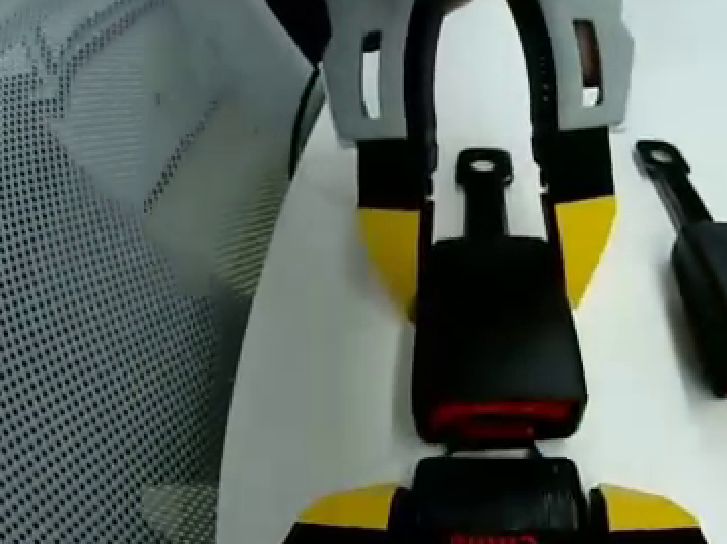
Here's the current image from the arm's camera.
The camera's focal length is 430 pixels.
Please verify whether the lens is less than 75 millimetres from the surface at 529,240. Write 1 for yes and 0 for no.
0
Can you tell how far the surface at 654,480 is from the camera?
10.7 centimetres
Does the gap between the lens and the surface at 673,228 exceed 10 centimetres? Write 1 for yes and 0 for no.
1
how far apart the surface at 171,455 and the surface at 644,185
26.4 centimetres
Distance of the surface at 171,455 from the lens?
15.8 centimetres
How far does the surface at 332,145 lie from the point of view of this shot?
26.0 centimetres
